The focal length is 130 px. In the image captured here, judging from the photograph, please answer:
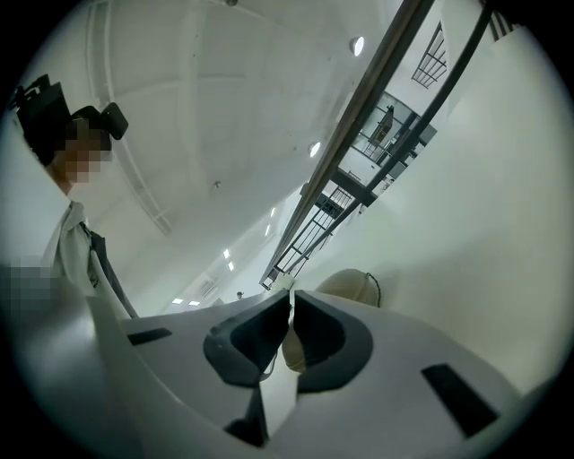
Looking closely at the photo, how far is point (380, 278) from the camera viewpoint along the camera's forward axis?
0.187m

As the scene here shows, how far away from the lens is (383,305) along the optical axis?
14.5cm
